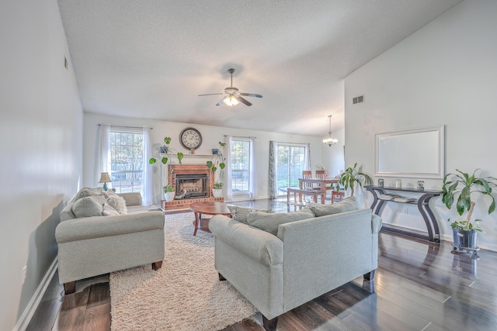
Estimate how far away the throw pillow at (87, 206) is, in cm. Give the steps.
Edge pixels: (71, 208), (102, 205)
Physical span ~ 34.6 cm
Span in the image = sqrt((102 - 71)**2 + (208 - 205)**2) = 31 px
Focal length ~ 220 px
Depth = focal length * physical span / span in the image = 220 * 34.6 / 31 = 245.5 cm
